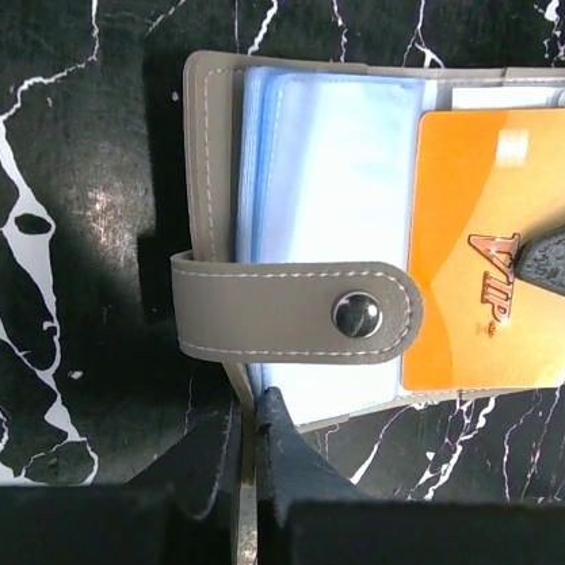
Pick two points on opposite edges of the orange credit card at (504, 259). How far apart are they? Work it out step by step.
True size ≈ 8.3 cm
Edges: (493, 388), (518, 110)
Size in pixels = sqrt((518 - 493)^2 + (388 - 110)^2) = 279 px
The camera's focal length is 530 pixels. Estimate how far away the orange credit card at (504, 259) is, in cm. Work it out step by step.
Distance from the camera = focal length * true size / size in pixels = 530 * 8.3 / 279 = 15.8 cm
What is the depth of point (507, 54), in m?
0.160
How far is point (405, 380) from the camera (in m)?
0.167
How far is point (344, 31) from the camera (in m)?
0.135
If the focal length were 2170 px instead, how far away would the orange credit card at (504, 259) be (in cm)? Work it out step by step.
Distance from the camera = focal length * true size / size in pixels = 2170 * 8.3 / 279 = 64.6 cm
